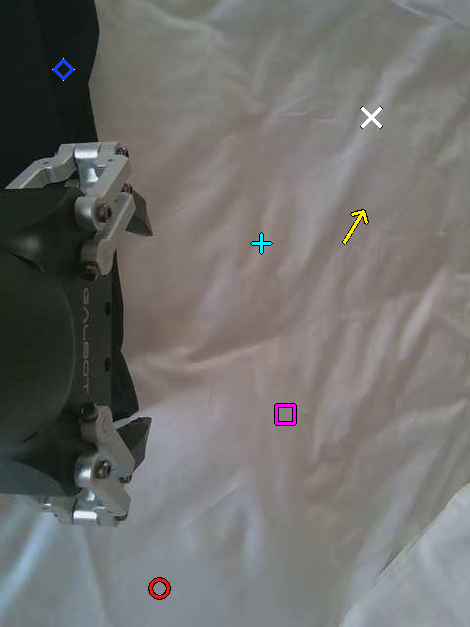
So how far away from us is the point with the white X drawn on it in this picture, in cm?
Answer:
45.9 centimeters
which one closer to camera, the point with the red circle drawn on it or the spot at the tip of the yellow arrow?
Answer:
the point with the red circle drawn on it
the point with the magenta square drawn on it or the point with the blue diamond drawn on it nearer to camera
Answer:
the point with the blue diamond drawn on it
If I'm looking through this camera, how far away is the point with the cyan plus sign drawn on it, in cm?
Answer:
35.5 centimeters
